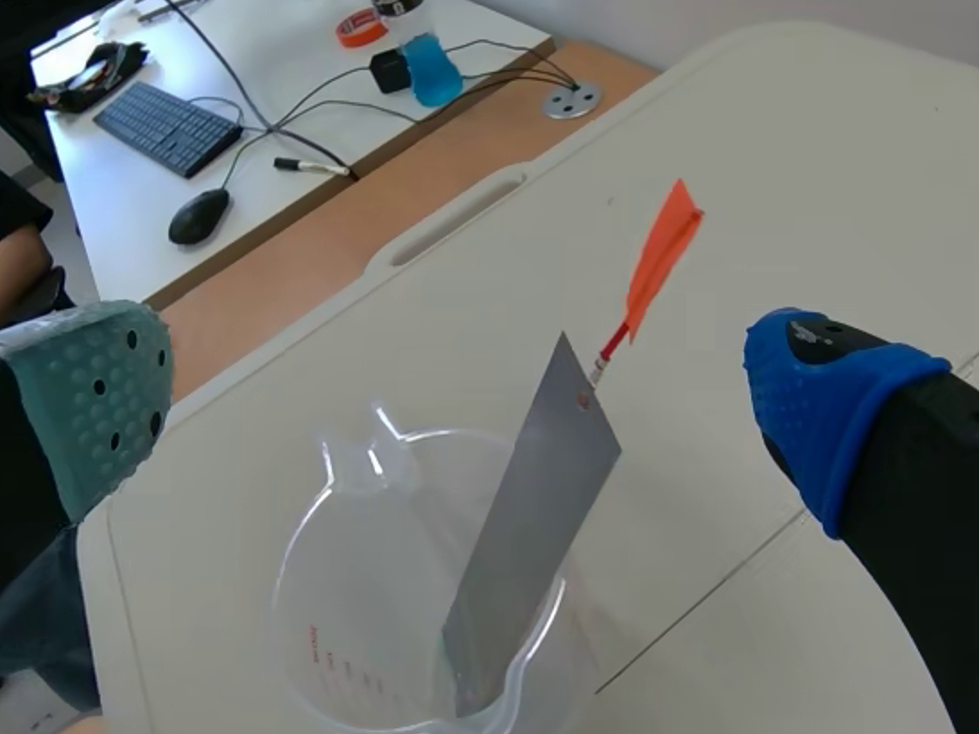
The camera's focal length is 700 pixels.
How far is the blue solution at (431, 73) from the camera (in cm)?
88.5
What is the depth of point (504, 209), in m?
0.434
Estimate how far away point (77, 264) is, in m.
2.150
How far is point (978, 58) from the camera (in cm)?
52.4
